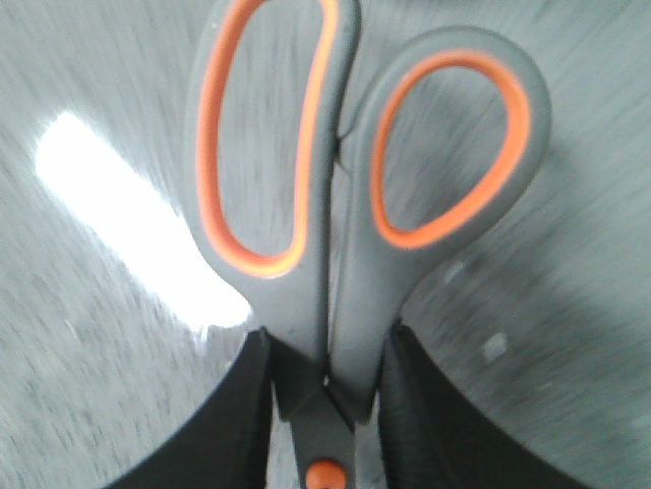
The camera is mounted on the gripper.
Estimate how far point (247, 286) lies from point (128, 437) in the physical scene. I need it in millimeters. 110 millimeters
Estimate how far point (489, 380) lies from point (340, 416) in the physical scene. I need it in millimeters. 87 millimeters
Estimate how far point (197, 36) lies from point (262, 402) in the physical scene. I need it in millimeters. 140 millimeters
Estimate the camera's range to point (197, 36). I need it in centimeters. 17.9 centimeters
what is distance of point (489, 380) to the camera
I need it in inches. 7.2 inches
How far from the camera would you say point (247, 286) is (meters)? 0.109 meters
